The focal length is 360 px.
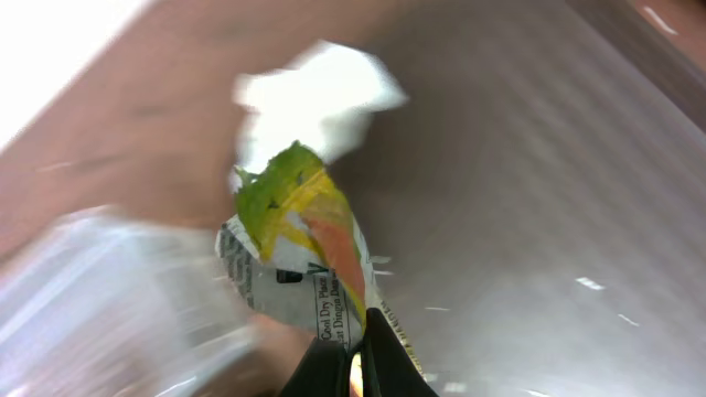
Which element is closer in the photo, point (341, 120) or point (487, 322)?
point (487, 322)

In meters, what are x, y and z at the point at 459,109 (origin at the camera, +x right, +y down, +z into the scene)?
(0.075, -0.065, 0.260)

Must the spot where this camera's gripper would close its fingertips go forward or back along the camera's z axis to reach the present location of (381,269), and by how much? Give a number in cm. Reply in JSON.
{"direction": "forward", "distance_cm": 16.7}

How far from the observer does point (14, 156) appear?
1.313 ft

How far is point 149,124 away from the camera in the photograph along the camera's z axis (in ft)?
1.14

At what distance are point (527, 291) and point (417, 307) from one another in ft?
0.24

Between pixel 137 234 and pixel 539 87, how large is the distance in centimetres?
36.2

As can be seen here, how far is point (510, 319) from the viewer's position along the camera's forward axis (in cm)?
23.5

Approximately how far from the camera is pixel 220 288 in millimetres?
302

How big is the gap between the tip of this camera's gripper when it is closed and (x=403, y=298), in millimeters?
169

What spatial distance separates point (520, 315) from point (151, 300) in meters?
0.30

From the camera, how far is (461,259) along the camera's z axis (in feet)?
0.81

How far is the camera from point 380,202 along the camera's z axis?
26.9cm

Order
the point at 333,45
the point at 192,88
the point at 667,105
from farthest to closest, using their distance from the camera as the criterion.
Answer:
the point at 192,88, the point at 333,45, the point at 667,105

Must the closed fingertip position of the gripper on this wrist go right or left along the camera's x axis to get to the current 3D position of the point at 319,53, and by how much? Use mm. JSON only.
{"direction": "left", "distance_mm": 30}

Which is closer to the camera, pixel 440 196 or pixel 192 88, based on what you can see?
pixel 440 196

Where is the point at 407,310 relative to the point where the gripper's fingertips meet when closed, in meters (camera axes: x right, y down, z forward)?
(0.038, 0.046, 0.159)

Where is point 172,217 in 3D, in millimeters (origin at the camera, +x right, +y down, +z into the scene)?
(-167, 17, 327)

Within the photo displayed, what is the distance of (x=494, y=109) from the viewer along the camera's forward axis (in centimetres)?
25.3

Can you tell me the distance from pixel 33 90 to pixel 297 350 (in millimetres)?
388

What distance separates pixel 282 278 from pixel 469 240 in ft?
0.60

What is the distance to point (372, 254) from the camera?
266 millimetres

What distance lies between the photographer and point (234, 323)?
0.29 m

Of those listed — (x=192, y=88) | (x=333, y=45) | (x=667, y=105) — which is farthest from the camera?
(x=192, y=88)

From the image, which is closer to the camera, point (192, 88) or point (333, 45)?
point (333, 45)

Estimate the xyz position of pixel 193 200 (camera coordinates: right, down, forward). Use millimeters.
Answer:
(-146, 1, 322)

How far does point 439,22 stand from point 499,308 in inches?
8.33
